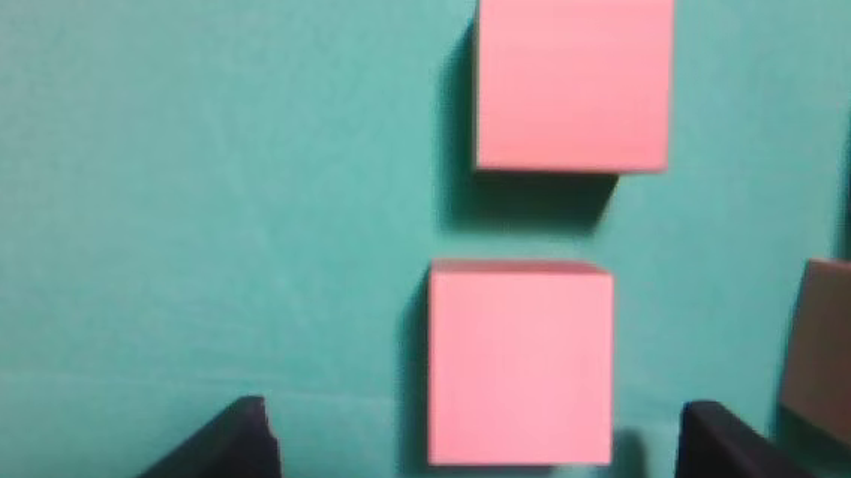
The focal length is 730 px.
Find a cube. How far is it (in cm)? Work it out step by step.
Position in the image: (522, 363)
Edge pixels: (426, 363), (613, 363)
Size in pixels = 613 - 426 = 187 px
True size ≈ 3.0 cm
Depth = focal length × true size / size in pixels = 730 × 3.0 / 187 = 11.7 cm
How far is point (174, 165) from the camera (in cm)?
14.2
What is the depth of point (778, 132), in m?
0.146
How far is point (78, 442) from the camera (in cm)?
14.5
